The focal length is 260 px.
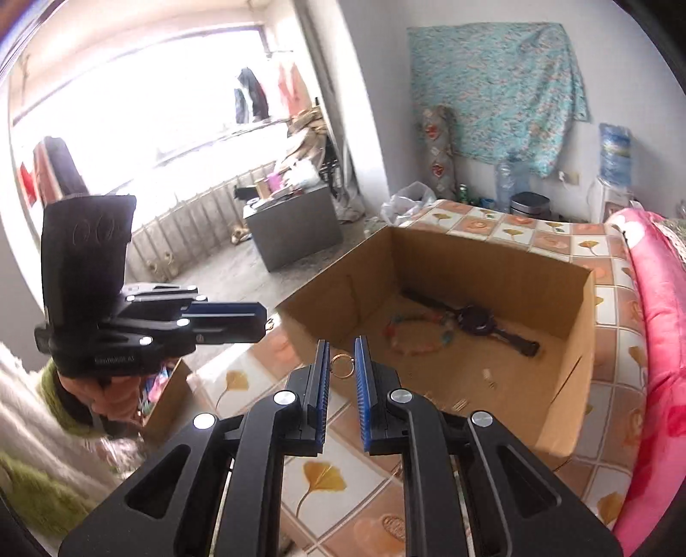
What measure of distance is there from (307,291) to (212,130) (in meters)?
2.464

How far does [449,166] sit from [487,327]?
1771 millimetres

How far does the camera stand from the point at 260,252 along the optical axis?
5.135ft

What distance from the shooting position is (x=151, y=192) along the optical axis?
179.4 cm

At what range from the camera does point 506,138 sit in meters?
1.366

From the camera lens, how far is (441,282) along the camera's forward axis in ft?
1.212

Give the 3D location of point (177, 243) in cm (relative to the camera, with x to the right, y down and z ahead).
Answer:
(-149.0, -36.2, 207.5)

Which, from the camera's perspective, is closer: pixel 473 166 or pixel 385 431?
pixel 385 431

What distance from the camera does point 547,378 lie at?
0.724 feet

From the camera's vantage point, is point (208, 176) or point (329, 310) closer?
point (329, 310)

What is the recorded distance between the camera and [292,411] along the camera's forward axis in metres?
0.073

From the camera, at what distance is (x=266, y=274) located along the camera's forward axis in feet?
5.367

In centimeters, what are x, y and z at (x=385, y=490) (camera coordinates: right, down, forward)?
(4.3, 19.4, 18.8)

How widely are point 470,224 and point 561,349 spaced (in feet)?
1.312

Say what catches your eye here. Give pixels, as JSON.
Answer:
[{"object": "smaller box", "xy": [165, 394]}, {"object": "gold ring", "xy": [342, 366]}]

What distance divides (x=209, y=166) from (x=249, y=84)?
2.791ft

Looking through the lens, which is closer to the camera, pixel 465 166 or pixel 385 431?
pixel 385 431

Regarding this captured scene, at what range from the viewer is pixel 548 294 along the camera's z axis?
9.64 inches
